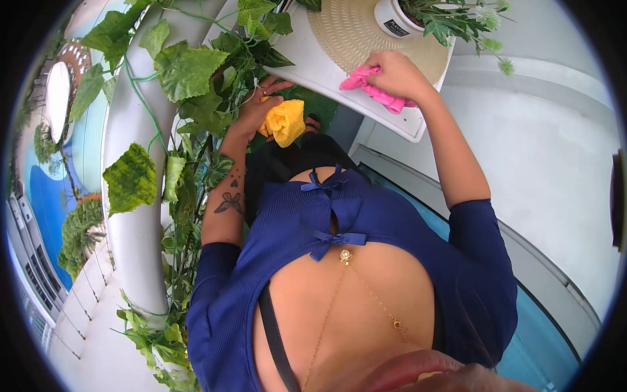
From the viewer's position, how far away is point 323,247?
0.191 metres

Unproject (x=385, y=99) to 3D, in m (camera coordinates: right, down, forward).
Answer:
(0.113, -0.152, 0.280)

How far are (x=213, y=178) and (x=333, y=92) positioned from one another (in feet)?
0.885

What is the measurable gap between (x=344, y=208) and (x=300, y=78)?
0.867 feet

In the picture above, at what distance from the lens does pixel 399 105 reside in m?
0.279

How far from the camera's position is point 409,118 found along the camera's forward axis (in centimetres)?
40.8

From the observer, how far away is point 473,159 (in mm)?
241

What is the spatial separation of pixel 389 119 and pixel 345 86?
144 mm

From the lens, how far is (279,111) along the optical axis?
13.30 inches

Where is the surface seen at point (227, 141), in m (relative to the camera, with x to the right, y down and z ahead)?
(-0.144, -0.092, 0.311)

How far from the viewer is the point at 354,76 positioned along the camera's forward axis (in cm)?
29.3

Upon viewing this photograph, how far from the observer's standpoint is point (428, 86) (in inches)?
8.71

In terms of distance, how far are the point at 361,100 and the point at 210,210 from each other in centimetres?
35.7

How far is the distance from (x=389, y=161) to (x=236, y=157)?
0.885 meters

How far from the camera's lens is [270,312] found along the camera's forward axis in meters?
0.159

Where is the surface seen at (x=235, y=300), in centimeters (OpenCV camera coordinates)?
(-7.4, 9.9, 16.3)

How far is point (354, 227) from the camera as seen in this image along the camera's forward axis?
19.8 centimetres

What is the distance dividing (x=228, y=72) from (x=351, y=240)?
0.822 ft
